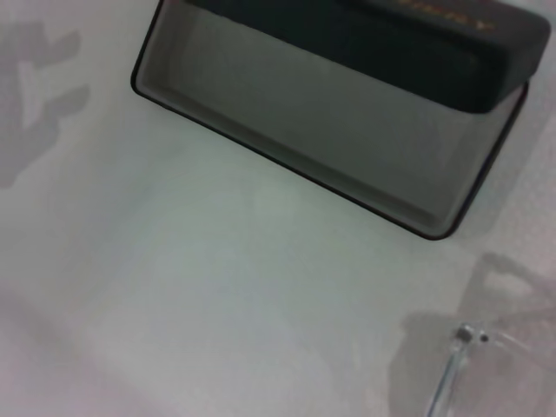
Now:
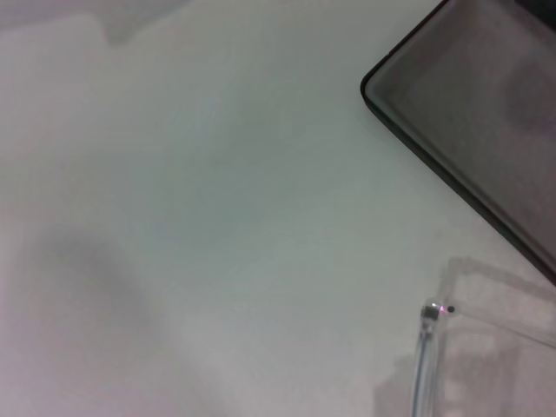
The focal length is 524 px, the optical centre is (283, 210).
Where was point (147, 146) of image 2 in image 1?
[17, 202]
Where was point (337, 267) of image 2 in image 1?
[179, 242]
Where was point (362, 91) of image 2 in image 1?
[134, 87]
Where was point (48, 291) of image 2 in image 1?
out of view
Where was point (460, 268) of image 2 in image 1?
[264, 204]
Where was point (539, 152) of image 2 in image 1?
[287, 80]
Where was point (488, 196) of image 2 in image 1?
[263, 135]
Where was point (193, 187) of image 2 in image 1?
[58, 221]
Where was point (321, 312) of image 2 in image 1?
[179, 284]
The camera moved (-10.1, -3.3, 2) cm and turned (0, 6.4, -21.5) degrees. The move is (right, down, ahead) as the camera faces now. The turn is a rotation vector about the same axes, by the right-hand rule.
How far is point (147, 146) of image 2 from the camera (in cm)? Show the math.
In image 1: (17, 202)
Lens distortion: small
With the camera's turn undone = (17, 202) rotated by (0, -6.4, 21.5) degrees = (-37, 87)
Parallax in x = -37 - 147 = -184 px
Pixels from centre = -37 - 283 = -320 px
Depth = (focal length × move right - pixels from centre × move ahead) / parallax = (524 × (-10.1) - (-320) × 2) / (-184) = (-5292.4 - (-640)) / (-184) = -4652.4 / (-184) = 25.3 cm
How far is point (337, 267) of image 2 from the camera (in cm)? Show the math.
In image 1: (179, 242)
Lens distortion: small
With the camera's turn undone = (179, 242) rotated by (0, -6.4, 21.5) degrees = (113, 190)
Parallax in x = 113 - 337 = -224 px
Pixels from centre = 113 - 283 = -170 px
Depth = (focal length × move right - pixels from centre × move ahead) / parallax = (524 × (-10.1) - (-170) × 2) / (-224) = (-5292.4 - (-340)) / (-224) = -4952.4 / (-224) = 22.1 cm
